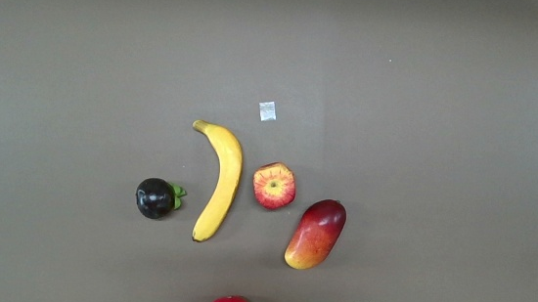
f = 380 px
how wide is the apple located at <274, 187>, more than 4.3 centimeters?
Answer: Yes.
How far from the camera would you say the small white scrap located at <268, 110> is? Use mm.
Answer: Around 612 millimeters.
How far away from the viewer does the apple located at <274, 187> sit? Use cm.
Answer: Around 55.5 centimeters.
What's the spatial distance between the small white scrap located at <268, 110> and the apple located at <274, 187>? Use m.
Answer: Around 0.133 meters.
